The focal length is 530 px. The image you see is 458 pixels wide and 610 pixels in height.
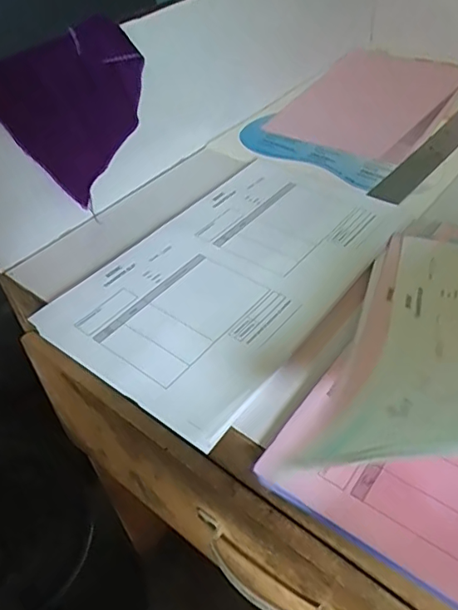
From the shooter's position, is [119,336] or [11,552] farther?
[11,552]

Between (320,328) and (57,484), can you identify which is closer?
(320,328)

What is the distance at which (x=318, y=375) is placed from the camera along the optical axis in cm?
45.8

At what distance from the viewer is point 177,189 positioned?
0.665m

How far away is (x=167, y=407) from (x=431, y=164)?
0.481m

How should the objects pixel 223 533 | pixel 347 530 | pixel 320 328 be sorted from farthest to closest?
pixel 223 533, pixel 320 328, pixel 347 530

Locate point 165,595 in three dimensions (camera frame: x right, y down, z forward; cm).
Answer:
(-12.0, 55.6, 105.1)

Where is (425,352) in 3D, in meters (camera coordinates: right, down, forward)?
(0.162, 0.040, 0.436)

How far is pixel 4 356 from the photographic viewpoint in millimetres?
1633

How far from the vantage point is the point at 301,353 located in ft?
1.534

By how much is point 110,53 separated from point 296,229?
0.265 m

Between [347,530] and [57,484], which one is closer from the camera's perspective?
[347,530]

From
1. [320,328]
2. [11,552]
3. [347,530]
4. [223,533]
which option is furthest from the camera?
[11,552]

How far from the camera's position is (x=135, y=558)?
1.063 metres

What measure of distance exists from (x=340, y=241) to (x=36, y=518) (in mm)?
526

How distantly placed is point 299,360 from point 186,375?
98 mm

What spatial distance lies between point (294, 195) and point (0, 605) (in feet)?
2.158

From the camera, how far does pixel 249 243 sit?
0.575m

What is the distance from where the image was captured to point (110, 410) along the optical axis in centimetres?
56.5

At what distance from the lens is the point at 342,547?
0.428 metres

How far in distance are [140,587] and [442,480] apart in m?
0.882

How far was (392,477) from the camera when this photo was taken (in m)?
0.373

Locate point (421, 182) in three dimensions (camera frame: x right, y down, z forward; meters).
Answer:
(0.241, -0.154, 0.654)
